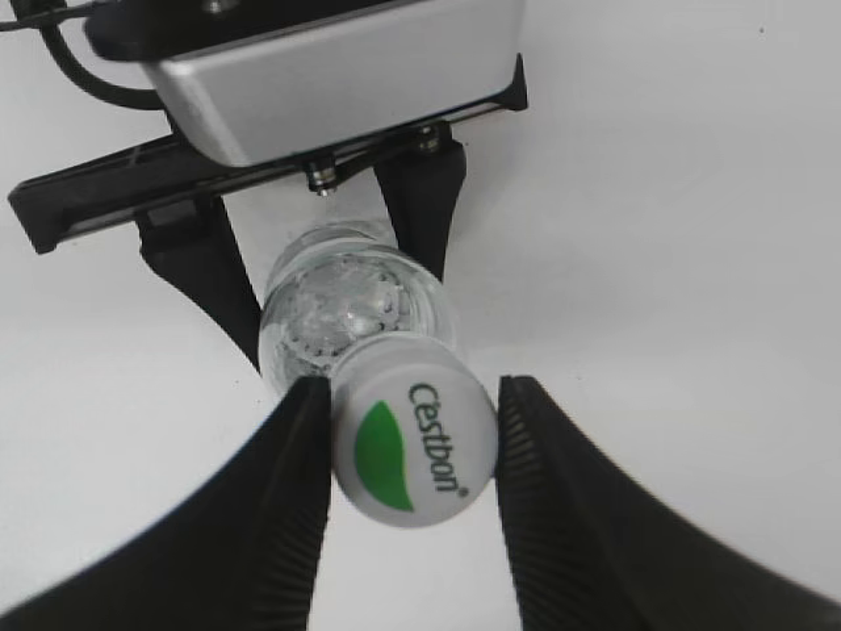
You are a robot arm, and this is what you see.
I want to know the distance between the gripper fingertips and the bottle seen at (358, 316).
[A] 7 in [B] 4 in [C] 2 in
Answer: C
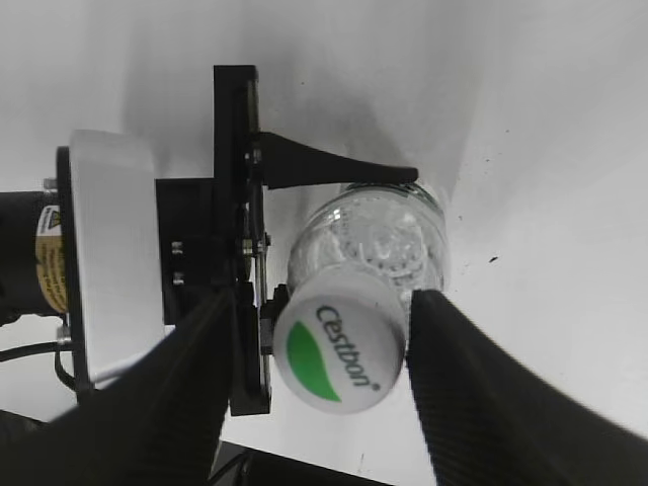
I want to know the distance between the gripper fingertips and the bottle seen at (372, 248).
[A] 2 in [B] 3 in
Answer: A
